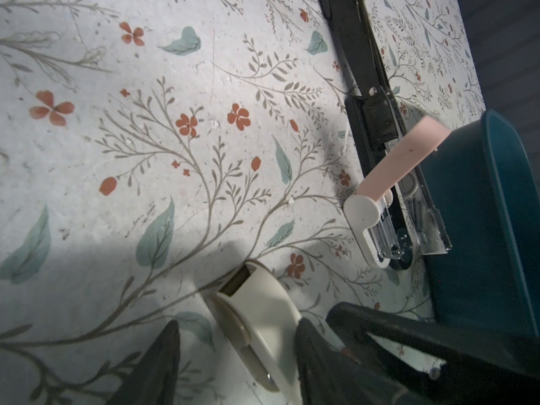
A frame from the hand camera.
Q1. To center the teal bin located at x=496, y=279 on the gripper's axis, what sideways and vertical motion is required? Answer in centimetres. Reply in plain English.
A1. The in-plane displacement from the gripper axis to the teal bin located at x=496, y=279 amounts to 22.4 centimeters right and 5.4 centimeters down.

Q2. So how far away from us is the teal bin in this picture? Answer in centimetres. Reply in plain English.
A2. In this image, the depth of the teal bin is roughly 19.4 centimeters.

